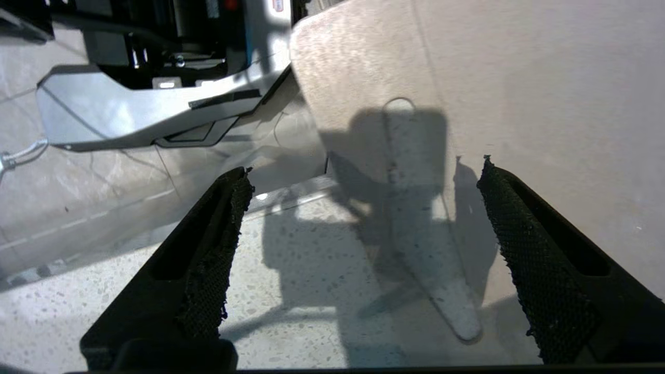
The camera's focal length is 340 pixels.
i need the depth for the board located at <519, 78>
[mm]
Maybe 154 mm.

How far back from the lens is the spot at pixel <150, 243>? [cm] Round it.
Roughly 19 cm.

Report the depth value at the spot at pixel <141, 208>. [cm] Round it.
Somewhere near 52 cm.

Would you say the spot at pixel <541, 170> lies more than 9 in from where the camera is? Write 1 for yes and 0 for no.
0

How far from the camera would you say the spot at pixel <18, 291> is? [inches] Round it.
Roughly 8 in.

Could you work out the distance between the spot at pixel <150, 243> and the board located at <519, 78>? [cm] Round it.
About 21 cm apart.

